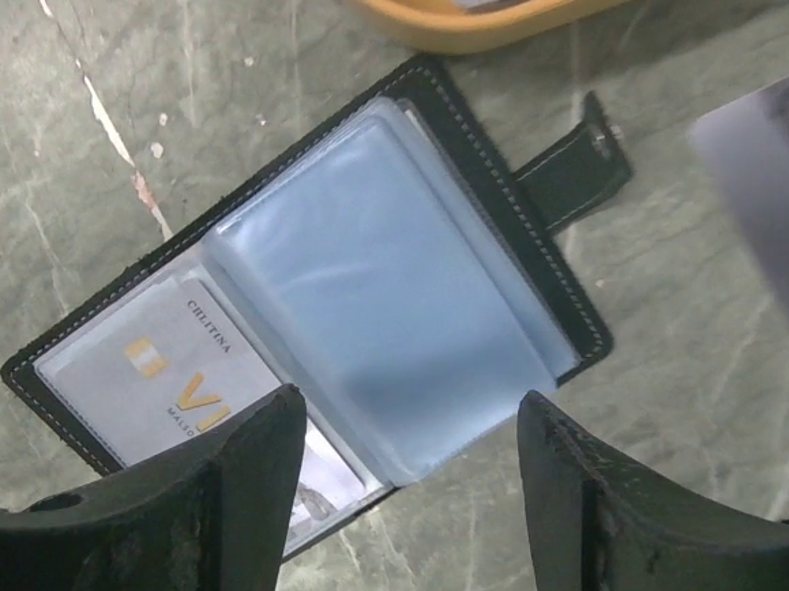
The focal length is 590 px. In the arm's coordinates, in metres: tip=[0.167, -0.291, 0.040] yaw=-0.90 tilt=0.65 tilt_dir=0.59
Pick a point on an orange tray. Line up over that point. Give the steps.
Orange tray: pixel (429, 26)
Going straight down, the gripper lands at: (408, 368)
Offset right in the image ≈ 0.004 m
Offset up in the image ≈ 0.084 m
Image right, in the arm's axes = (cos(yaw), sin(yaw)) = (cos(-0.90), sin(-0.90)) = (0.622, -0.783)
Image up, in the arm's axes = (-sin(yaw), cos(yaw)) = (0.783, 0.622)
Move = offset right × image right + offset up × image up = 0.004 × (0.622, -0.783) + 0.084 × (0.783, 0.622) = (0.068, 0.049) m
New position = tip + move = (0.167, -0.291) + (0.068, 0.049) = (0.235, -0.242) m
Distance to move = √(0.068² + 0.049²) = 0.084 m
Lined up before moving (within 0.02 m)? 0.084 ≥ 0.02, so no
